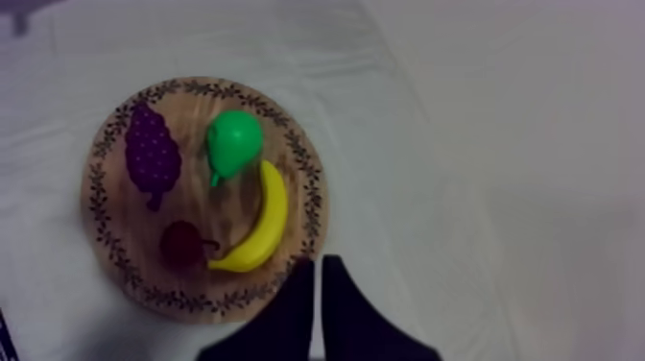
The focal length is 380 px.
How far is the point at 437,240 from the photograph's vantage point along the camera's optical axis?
55.5cm

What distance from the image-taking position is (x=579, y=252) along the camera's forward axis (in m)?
0.481

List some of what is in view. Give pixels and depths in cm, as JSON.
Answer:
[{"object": "yellow banana", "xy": [262, 223], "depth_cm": 41.2}, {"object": "green pear", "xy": [232, 140], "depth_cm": 40.6}, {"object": "small red fruit", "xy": [181, 242], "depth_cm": 35.6}]

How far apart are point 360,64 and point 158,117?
33.5 cm

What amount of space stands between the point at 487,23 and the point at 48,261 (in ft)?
2.252

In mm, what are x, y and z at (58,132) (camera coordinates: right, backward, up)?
(-330, -358, 60)

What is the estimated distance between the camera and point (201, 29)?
0.481 meters

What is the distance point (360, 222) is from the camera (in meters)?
0.504

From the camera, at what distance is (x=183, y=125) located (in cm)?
43.6

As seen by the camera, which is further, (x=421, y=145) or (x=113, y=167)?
(x=421, y=145)

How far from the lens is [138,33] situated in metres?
0.436

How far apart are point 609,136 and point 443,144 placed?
282 mm

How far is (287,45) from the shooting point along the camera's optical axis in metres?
0.538

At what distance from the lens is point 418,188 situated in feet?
1.852

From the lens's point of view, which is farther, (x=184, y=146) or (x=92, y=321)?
(x=184, y=146)

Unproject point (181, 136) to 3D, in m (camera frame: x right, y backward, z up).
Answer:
(-0.185, -0.431, 0.056)

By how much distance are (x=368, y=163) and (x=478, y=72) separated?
24.3 centimetres

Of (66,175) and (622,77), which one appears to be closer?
(66,175)
